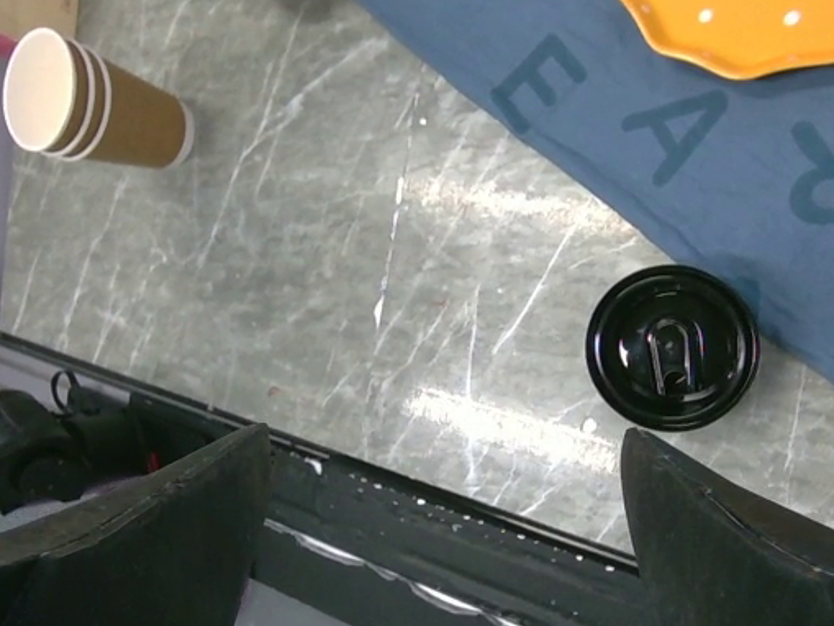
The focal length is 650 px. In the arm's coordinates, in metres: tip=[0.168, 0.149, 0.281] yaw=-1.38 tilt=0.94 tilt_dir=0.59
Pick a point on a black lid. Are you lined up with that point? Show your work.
Black lid: at (674, 336)
Going straight down, the gripper lands at: (661, 386)
Gap right in the image ≈ 0.005 m
Gap up in the image ≈ 0.028 m
Image right, in the arm's axes = (cos(yaw), sin(yaw)) = (cos(-1.38), sin(-1.38)) = (0.190, -0.982)
Image up, in the arm's axes = (-sin(yaw), cos(yaw)) = (0.982, 0.190)
Move = gap right × image right + gap up × image up = 0.005 × (0.190, -0.982) + 0.028 × (0.982, 0.190) = (0.028, 0.000) m
Goal = tip + move = (0.168, 0.149) + (0.028, 0.000) = (0.196, 0.149) m
Length of the move = √(0.028² + 0.000²) = 0.028 m
Lined up (within 0.02 m)? 0.028 ≥ 0.02, so no
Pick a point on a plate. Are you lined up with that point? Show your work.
Plate: at (739, 25)
Going straight down, the gripper lands at: (661, 386)
Gap right in the image ≈ 0.037 m
Gap up in the image ≈ 0.202 m
Image right, in the arm's axes = (cos(yaw), sin(yaw)) = (cos(-1.38), sin(-1.38)) = (0.190, -0.982)
Image up, in the arm's axes = (-sin(yaw), cos(yaw)) = (0.982, 0.190)
Move = gap right × image right + gap up × image up = 0.037 × (0.190, -0.982) + 0.202 × (0.982, 0.190) = (0.205, 0.002) m
Goal = tip + move = (0.168, 0.149) + (0.205, 0.002) = (0.373, 0.151) m
Length of the move = √(0.205² + 0.002²) = 0.205 m
Lined up (within 0.02 m)? 0.205 ≥ 0.02, so no
